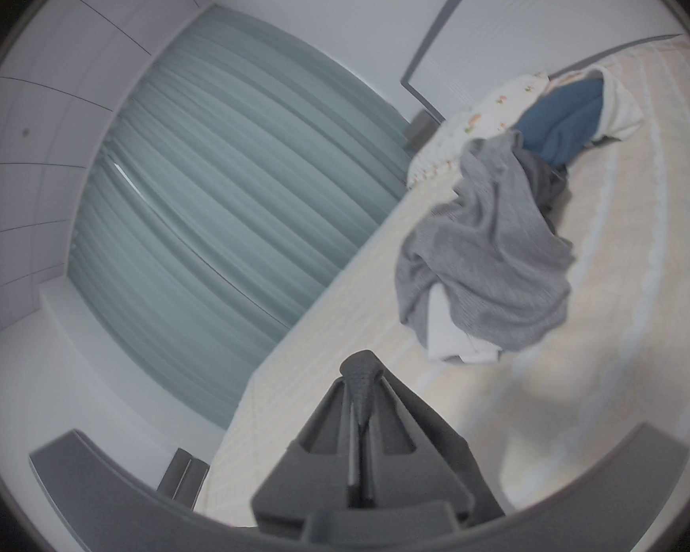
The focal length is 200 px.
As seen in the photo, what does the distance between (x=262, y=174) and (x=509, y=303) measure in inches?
57.41

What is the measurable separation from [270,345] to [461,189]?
5.358 ft

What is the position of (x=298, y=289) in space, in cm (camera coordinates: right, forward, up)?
(-32.5, 143.2, -9.6)

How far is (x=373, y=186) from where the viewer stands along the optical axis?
1.293 meters

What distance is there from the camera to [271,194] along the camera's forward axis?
4.141 ft

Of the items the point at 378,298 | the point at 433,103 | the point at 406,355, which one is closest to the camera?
the point at 406,355

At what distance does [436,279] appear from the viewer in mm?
251

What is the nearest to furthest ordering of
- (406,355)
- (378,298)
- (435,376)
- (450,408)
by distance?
1. (450,408)
2. (435,376)
3. (406,355)
4. (378,298)

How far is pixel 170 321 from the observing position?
1.434m

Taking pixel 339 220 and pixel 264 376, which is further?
pixel 339 220

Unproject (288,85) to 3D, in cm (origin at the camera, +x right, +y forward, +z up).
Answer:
(-41.1, 107.7, 131.9)

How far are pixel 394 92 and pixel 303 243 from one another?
3.839 ft

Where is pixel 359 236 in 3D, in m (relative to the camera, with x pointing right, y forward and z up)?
(0.094, 1.366, 0.263)

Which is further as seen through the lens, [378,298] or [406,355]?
[378,298]

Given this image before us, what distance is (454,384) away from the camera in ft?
0.613

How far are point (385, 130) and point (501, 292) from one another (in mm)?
1474

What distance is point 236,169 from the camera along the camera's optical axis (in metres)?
1.200

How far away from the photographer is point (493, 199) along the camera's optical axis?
17.1cm

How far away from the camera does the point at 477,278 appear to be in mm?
170

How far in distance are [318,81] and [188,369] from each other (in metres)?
2.613

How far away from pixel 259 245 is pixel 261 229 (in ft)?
0.350

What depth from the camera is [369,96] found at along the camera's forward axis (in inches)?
44.85

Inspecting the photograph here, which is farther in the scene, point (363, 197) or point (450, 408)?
point (363, 197)
